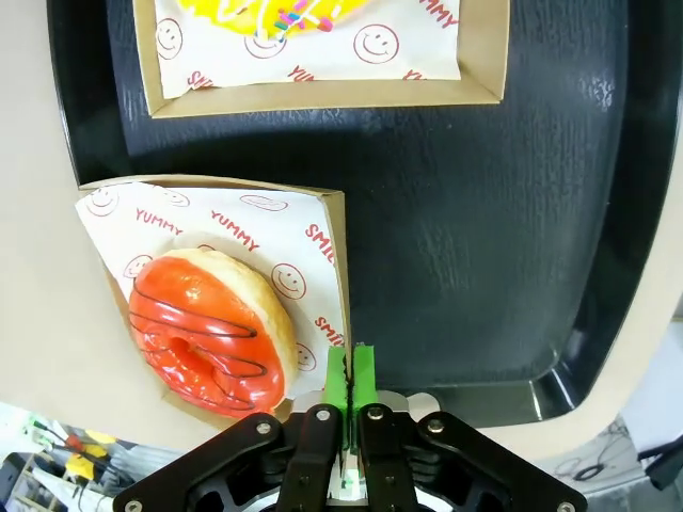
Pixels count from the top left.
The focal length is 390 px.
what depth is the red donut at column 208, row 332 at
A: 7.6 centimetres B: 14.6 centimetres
B
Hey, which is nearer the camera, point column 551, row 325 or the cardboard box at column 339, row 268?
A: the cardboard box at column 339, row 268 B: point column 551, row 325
A
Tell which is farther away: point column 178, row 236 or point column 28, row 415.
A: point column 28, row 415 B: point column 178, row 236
A
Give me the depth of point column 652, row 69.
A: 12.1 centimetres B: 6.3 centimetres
A
